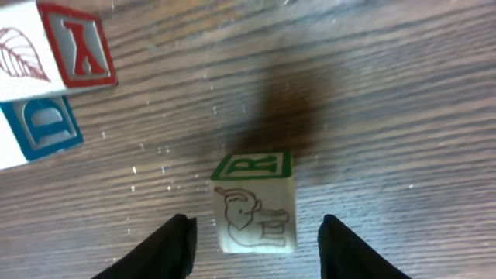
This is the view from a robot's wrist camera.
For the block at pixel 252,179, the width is 0.028 meters.
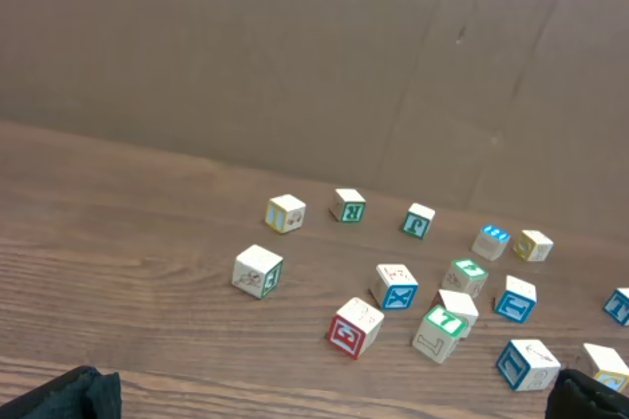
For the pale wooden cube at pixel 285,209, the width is 0.040 meters.
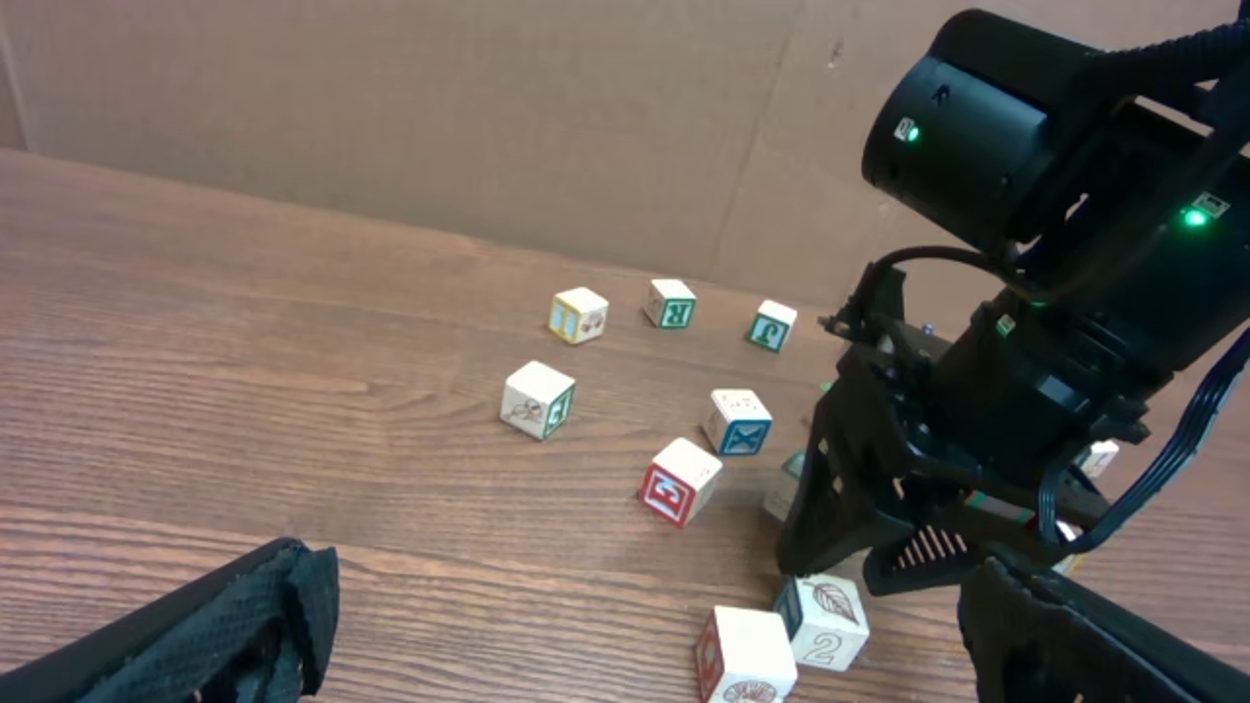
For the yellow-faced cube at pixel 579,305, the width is 0.041 meters.
